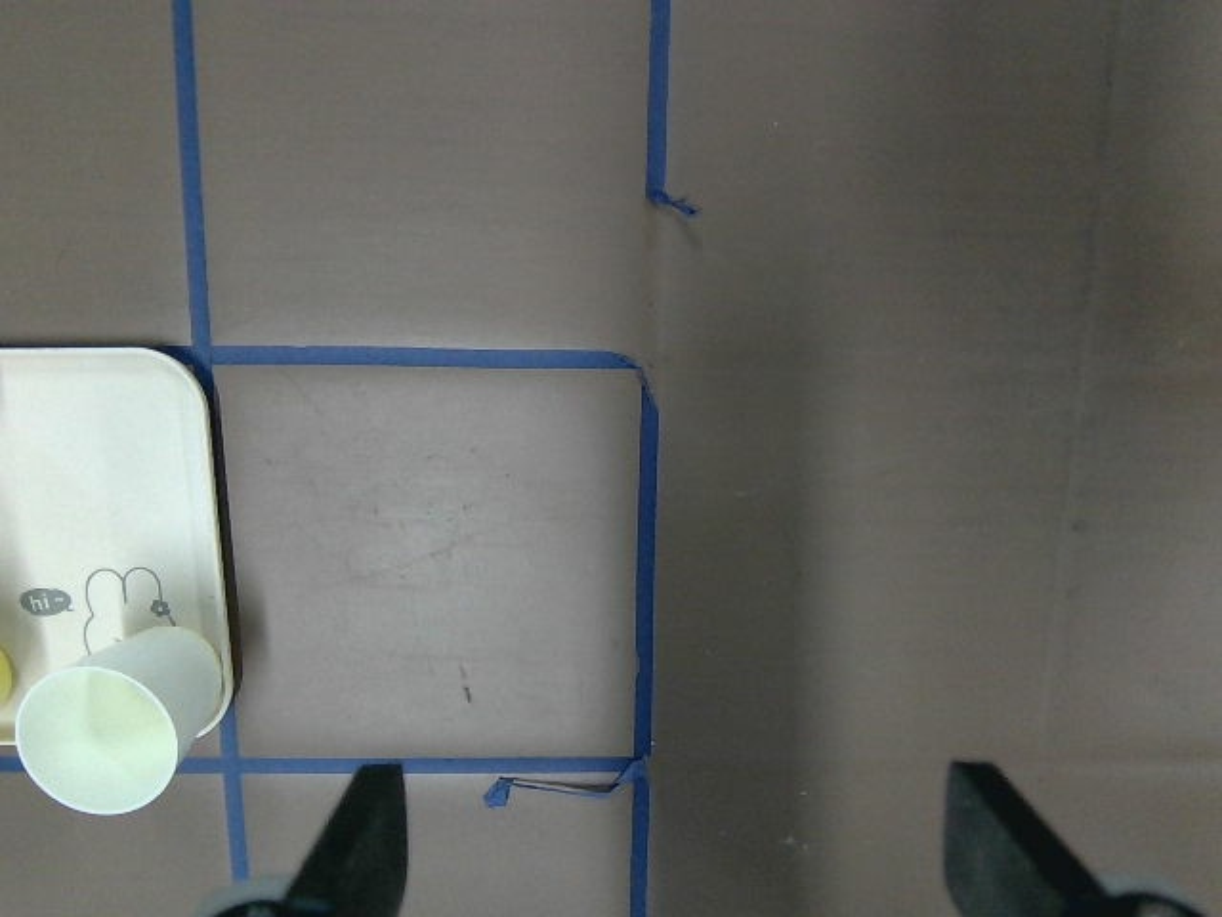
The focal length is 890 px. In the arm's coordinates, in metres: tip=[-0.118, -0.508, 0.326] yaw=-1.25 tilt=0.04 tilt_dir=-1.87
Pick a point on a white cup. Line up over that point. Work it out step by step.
White cup: at (107, 726)
Spot straight below the gripper: (621, 482)
Error right in the picture ≈ -0.281 m
Error up in the picture ≈ -0.120 m
Picture right, in the arm's axes = (cos(yaw), sin(yaw)) = (cos(-1.25), sin(-1.25)) = (0.315, -0.949)
Picture up, in the arm's axes = (-sin(yaw), cos(yaw)) = (0.949, 0.315)
Move = error right · picture right + error up · picture up = -0.281 · (0.315, -0.949) + (-0.120) · (0.949, 0.315) = (-0.202, 0.229) m
Target = tip + move = (-0.118, -0.508) + (-0.202, 0.229) = (-0.320, -0.279) m
Length of the move = √((-0.202)² + 0.229²) = 0.305 m
Lined up to begin with (within 0.02 m)? 0.305 ≥ 0.02, so no
